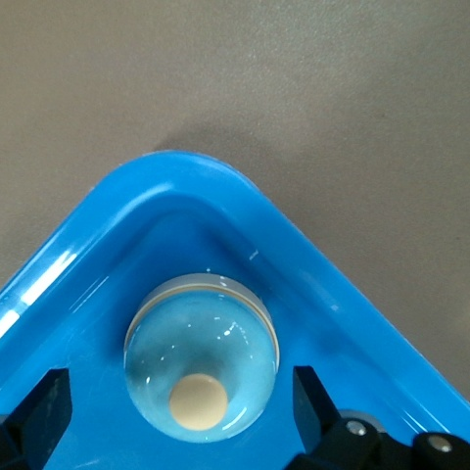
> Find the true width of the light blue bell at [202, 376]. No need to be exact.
Looks like 6 cm.
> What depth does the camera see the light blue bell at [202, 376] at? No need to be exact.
I'd say 12 cm.
